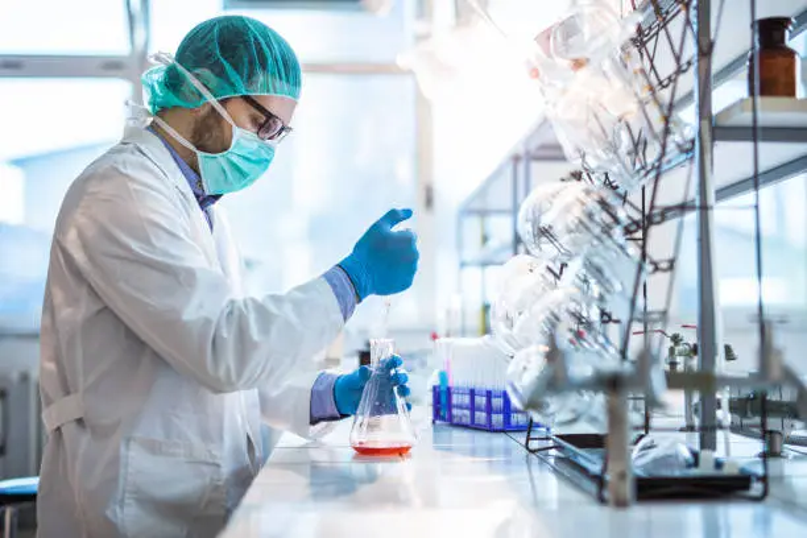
[request] How far is the spot at pixel (x=488, y=368) from where the picture was taken, in metres?
[reply] 2.30 m
[request] the depth at the blue nitrile glove at (x=384, y=257), in metres?
[reply] 1.99 m
[request] For this image, determine the depth of the erlenmeyer flask at (x=381, y=410). (in metres)
[reply] 2.05 m
[request] In this picture, how far from the camera is the amber glass bottle at (x=774, y=59), in metres?
[reply] 1.82 m
[request] How much distance separates the camera from the spot at pixel (x=394, y=442), in metres?
[reply] 2.03 m
[request] Camera-to-spot at pixel (x=205, y=360) range, in metres?
[reply] 1.82 m
[request] Please give distance of the amber glass bottle at (x=774, y=59) from the erlenmeyer flask at (x=381, y=410). (in metres)
[reply] 0.82 m
